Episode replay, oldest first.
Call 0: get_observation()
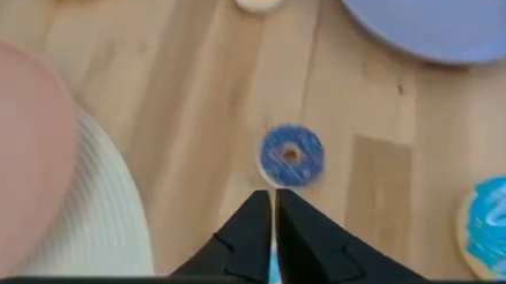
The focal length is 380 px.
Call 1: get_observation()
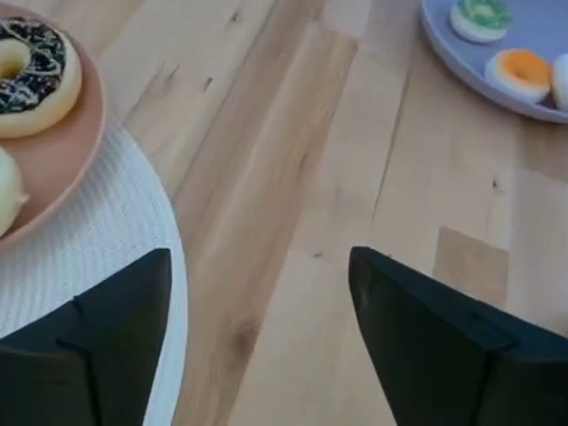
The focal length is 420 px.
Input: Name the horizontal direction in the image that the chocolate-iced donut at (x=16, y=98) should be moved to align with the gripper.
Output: Right
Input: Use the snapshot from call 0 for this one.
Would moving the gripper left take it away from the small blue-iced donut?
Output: Yes
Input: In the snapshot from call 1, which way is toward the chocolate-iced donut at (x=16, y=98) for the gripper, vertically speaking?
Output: Up
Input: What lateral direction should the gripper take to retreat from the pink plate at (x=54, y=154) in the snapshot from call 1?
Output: Right
